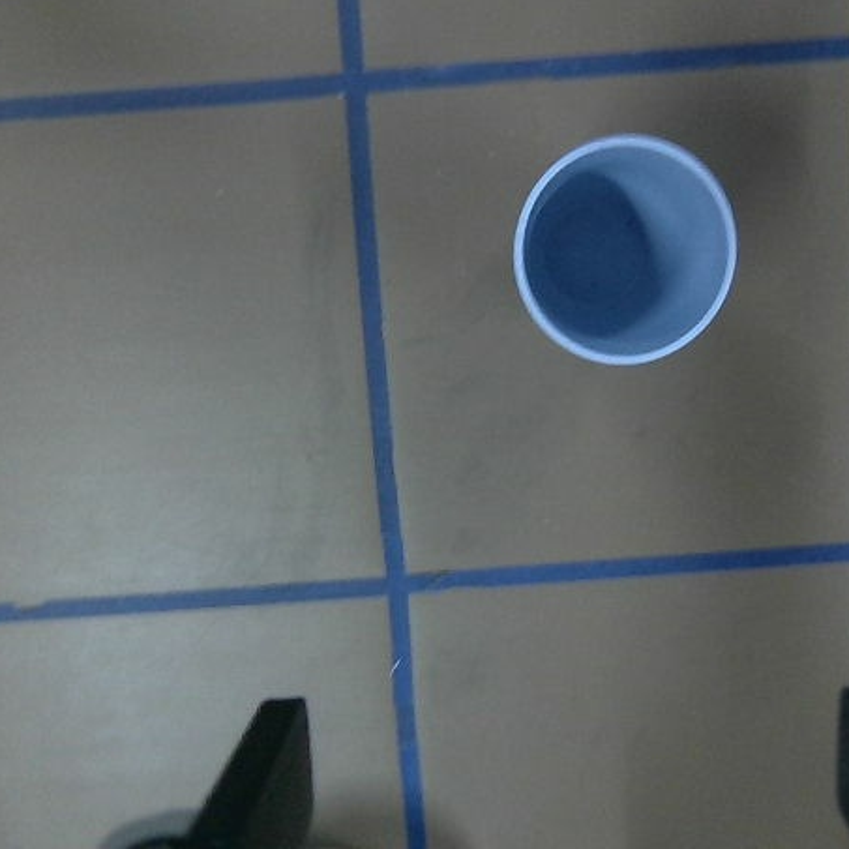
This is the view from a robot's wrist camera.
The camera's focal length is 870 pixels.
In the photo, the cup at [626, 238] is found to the right of the gripper.
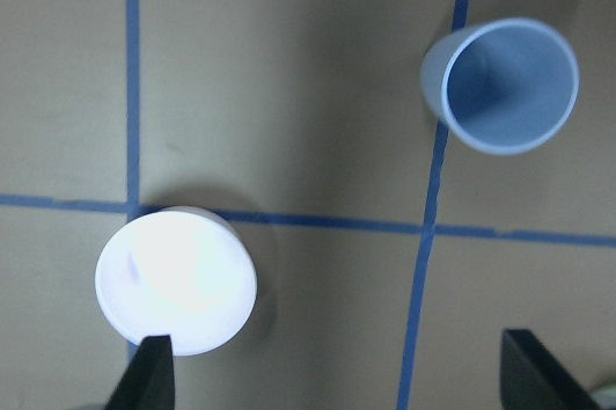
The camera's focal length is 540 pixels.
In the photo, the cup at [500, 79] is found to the right of the gripper.
